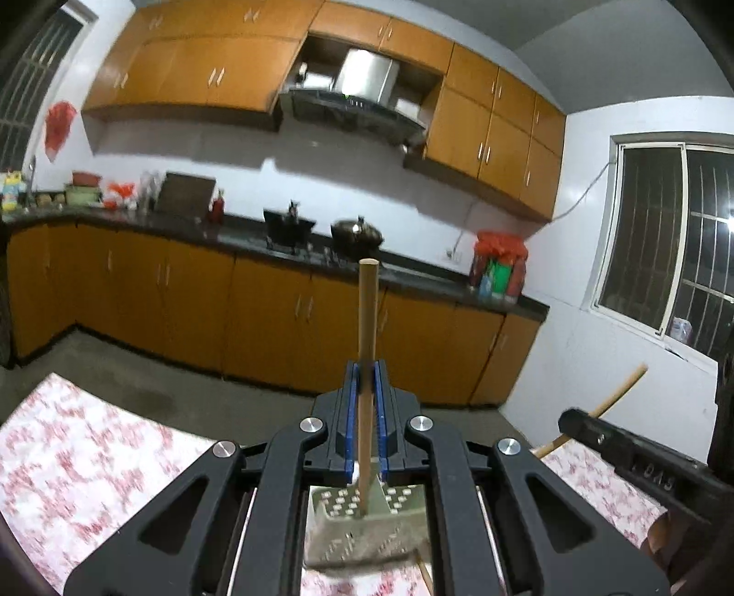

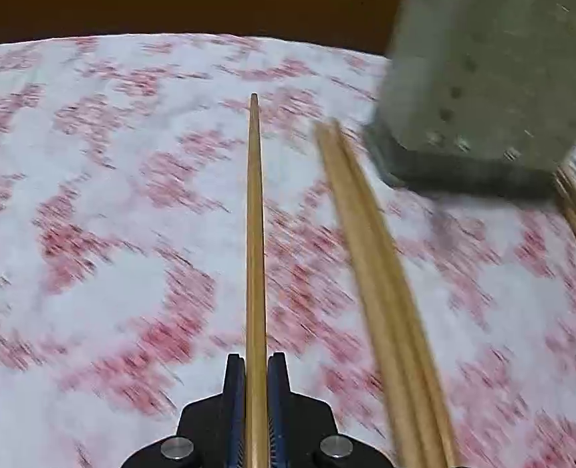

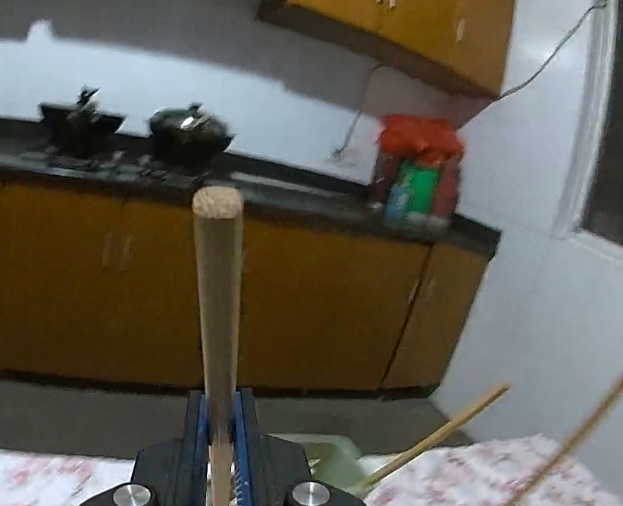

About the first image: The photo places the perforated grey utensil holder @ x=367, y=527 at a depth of 0.18m.
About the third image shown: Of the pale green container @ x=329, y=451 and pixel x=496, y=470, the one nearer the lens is the pale green container @ x=329, y=451.
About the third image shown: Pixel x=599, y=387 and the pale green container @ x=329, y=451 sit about 1.58m from each other.
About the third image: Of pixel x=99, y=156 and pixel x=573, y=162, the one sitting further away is pixel x=573, y=162.
